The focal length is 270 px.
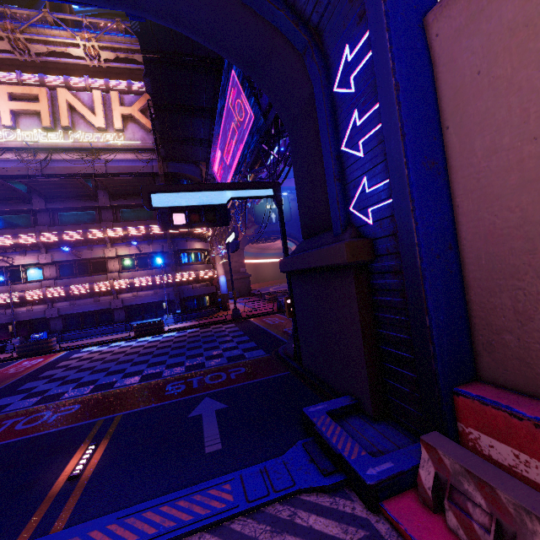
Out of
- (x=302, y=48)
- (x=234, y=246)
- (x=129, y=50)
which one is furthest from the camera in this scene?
(x=129, y=50)

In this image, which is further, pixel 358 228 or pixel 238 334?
pixel 238 334

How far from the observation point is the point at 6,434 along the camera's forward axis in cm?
797

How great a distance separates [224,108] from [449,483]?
1935cm

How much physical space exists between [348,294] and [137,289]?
23.9 m

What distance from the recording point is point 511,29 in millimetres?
3625

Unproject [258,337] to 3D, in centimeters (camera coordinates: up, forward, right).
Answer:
(-404, 1625, -69)

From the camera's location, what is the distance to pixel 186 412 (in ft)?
25.8

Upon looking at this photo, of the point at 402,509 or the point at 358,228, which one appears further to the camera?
the point at 358,228

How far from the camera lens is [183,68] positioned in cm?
1498

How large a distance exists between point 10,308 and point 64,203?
9.82 meters

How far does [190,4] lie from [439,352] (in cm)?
1061

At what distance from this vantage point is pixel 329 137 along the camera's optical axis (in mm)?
6473

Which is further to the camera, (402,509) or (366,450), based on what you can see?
(366,450)

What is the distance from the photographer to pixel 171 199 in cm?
1002

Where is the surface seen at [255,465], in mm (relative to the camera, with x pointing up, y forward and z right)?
(-3736, 5164, -282)

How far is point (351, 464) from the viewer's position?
4.36 meters

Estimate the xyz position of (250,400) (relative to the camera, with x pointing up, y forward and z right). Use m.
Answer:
(-3.90, 8.07, -0.59)

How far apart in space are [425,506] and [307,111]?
900 cm

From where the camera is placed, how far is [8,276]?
22.9 meters

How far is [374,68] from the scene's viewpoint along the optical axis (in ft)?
15.8

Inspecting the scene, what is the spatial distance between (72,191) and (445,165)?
1082 inches

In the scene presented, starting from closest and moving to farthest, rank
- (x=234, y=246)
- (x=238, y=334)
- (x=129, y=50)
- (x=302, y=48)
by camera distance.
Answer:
(x=302, y=48), (x=238, y=334), (x=234, y=246), (x=129, y=50)
